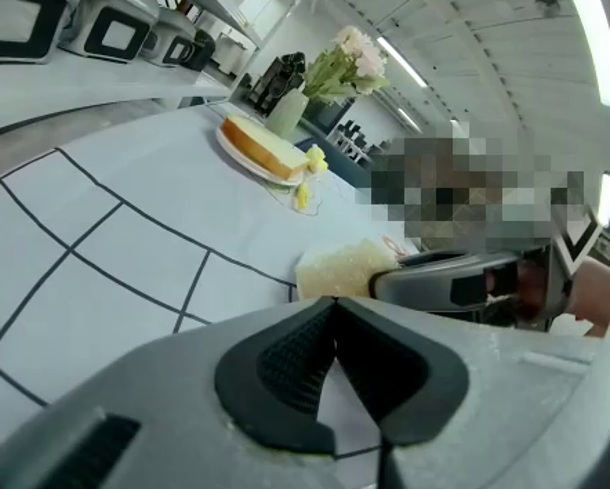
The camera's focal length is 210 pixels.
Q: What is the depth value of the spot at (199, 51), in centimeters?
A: Around 85.4cm
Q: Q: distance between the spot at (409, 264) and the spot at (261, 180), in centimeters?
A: Around 20.9cm
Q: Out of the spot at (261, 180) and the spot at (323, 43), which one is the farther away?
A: The spot at (323, 43)
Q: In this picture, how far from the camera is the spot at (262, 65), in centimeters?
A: Around 345.9cm
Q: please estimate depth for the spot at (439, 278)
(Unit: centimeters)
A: Around 12.1cm
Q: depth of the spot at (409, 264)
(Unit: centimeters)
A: Around 17.7cm
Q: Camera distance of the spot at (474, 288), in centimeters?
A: Around 11.1cm
